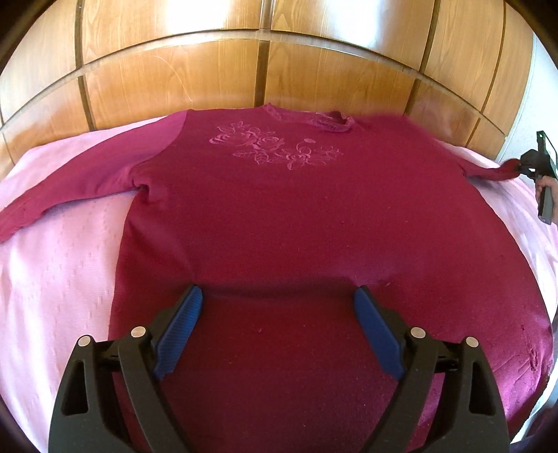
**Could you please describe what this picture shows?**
A dark red long-sleeved garment with floral embroidery is spread out on a pale pink bed cover in front of a shiny wooden headboard, with a gripper's two jaws in the foreground and another gripper device at the right edge.

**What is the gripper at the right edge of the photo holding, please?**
The end of a sleeve

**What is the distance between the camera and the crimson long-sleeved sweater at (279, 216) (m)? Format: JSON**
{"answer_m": 0.137}

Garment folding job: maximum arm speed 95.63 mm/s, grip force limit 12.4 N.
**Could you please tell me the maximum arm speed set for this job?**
The maximum arm speed is 95.63 mm/s.

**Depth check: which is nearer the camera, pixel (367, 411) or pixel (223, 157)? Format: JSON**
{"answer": "pixel (367, 411)"}

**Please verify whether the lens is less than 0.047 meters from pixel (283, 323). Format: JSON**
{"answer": false}

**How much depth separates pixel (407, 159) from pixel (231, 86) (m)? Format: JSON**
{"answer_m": 0.118}

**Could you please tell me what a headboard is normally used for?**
It stands at the head of a bed to give support to lean on and to protect the wall.

